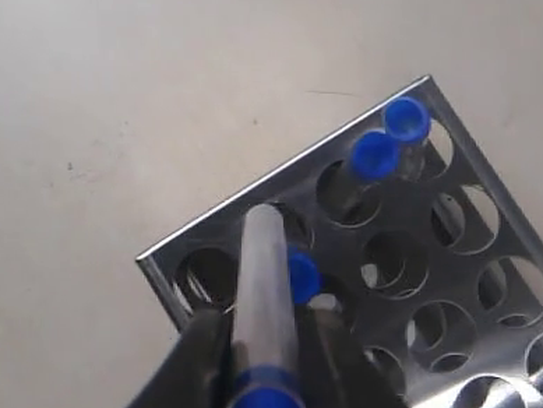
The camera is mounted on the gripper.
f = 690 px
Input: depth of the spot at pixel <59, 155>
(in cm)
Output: 30.0 centimetres
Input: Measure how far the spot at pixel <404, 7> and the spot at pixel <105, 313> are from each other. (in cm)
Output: 18.6 centimetres
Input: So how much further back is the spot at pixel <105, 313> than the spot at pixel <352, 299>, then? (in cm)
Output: 8.1 centimetres
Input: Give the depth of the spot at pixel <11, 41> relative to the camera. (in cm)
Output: 30.3 centimetres
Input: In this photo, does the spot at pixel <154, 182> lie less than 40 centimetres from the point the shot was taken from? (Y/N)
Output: Y
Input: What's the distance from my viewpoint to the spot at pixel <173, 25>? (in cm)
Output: 30.3 centimetres
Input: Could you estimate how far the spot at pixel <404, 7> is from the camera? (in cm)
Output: 30.4 centimetres
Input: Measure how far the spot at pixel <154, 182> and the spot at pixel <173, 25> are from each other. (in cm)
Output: 7.0 centimetres
